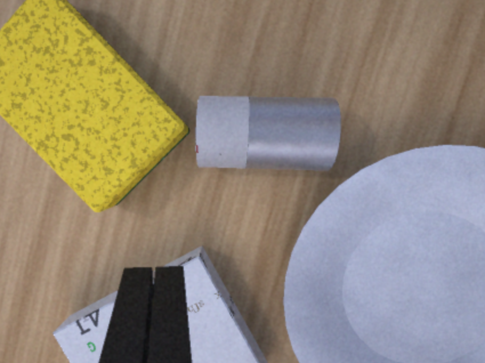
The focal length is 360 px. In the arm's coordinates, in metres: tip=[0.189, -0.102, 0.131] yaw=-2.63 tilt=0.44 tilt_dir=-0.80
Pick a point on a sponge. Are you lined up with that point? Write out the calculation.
Sponge: pixel (74, 99)
Spot straight below the gripper: (184, 237)
Gap right in the picture ≈ -0.044 m
Gap up in the picture ≈ 0.069 m
Picture right, in the arm's axes = (cos(yaw), sin(yaw)) = (cos(-2.63), sin(-2.63)) = (-0.872, -0.490)
Picture up, in the arm's axes = (-sin(yaw), cos(yaw)) = (0.490, -0.872)
Move = gap right * picture right + gap up * picture up = -0.044 * (-0.872, -0.490) + 0.069 * (0.490, -0.872) = (0.072, -0.039) m
New position = tip + move = (0.189, -0.102) + (0.072, -0.039) = (0.261, -0.141) m
Length of the move = sqrt(0.072^2 + (-0.039)^2) = 0.082 m
Lined up (within 0.02 m)? 0.082 >= 0.02, so no
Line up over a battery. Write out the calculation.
Battery: pixel (267, 132)
Spot straight below the gripper: (184, 237)
Gap right in the picture ≈ 0.041 m
Gap up in the picture ≈ 0.053 m
Picture right, in the arm's axes = (cos(yaw), sin(yaw)) = (cos(-2.63), sin(-2.63)) = (-0.872, -0.490)
Picture up, in the arm's axes = (-sin(yaw), cos(yaw)) = (0.490, -0.872)
Move = gap right * picture right + gap up * picture up = 0.041 * (-0.872, -0.490) + 0.053 * (0.490, -0.872) = (-0.010, -0.066) m
New position = tip + move = (0.189, -0.102) + (-0.010, -0.066) = (0.179, -0.168) m
Length of the move = sqrt((-0.010)^2 + (-0.066)^2) = 0.067 m
Lined up to begin with (within 0.02 m)? 0.067 >= 0.02, so no
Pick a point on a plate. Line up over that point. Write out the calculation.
Plate: pixel (434, 295)
Spot straight below the gripper: (184, 237)
Gap right in the picture ≈ 0.128 m
Gap up in the picture ≈ -0.029 m
Picture right, in the arm's axes = (cos(yaw), sin(yaw)) = (cos(-2.63), sin(-2.63)) = (-0.872, -0.490)
Picture up, in the arm's axes = (-sin(yaw), cos(yaw)) = (0.490, -0.872)
Move = gap right * picture right + gap up * picture up = 0.128 * (-0.872, -0.490) + (-0.029) * (0.490, -0.872) = (-0.126, -0.037) m
New position = tip + move = (0.189, -0.102) + (-0.126, -0.037) = (0.063, -0.139) m
Length of the move = sqrt((-0.126)^2 + (-0.037)^2) = 0.131 m
Lined up to begin with (within 0.02 m)? 0.131 >= 0.02, so no
